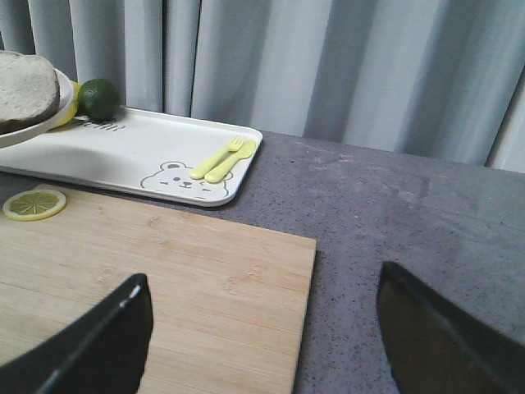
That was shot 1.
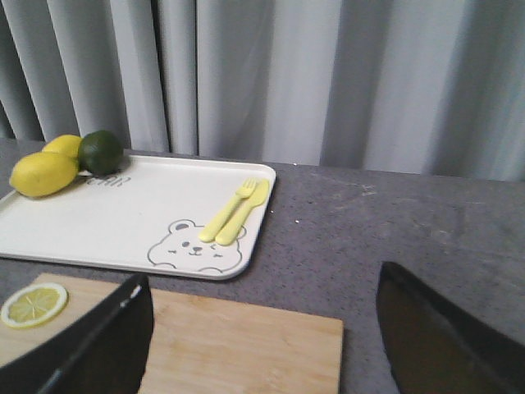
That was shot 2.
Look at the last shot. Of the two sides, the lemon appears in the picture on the left.
